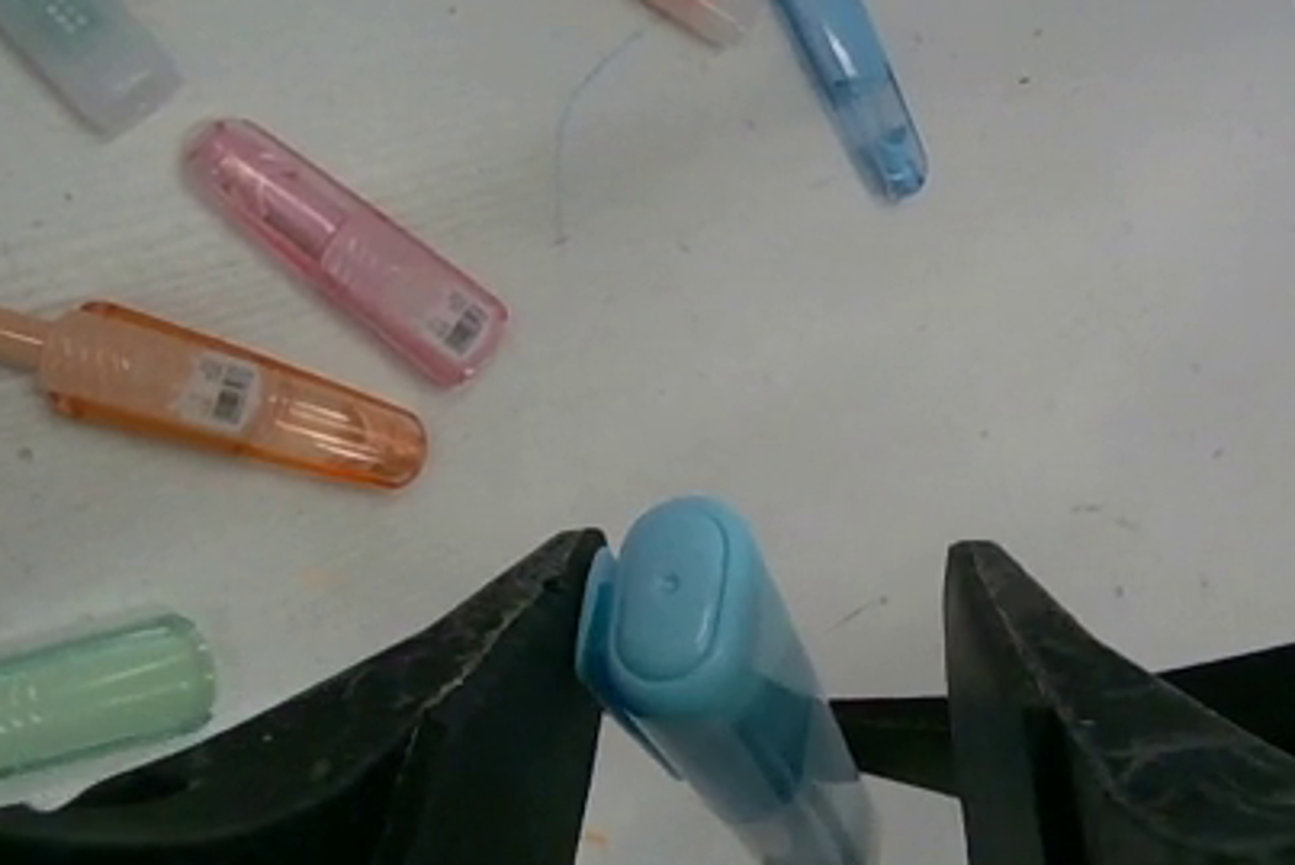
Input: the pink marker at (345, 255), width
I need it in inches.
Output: approximately 1 inch
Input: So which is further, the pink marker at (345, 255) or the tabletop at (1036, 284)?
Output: the tabletop
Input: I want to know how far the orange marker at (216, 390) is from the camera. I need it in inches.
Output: approximately 11 inches
